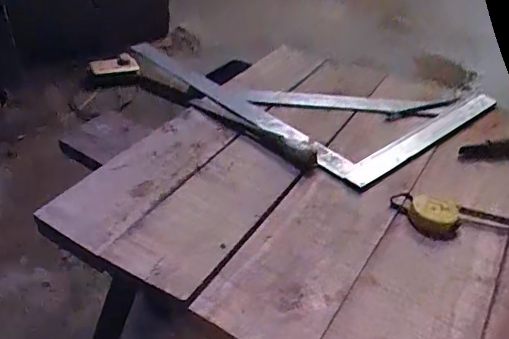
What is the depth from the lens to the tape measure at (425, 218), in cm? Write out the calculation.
Edge pixels: (390, 205), (460, 222)
Physical size across the view ≈ 9.4 cm
Size in pixels = √((460 − 390)² + (222 − 205)²) = 72 px
Focal length ≈ 460 px
Distance from the camera = focal length × physical size ÷ size in pixels = 460 × 9.4 ÷ 72 = 60.1 cm
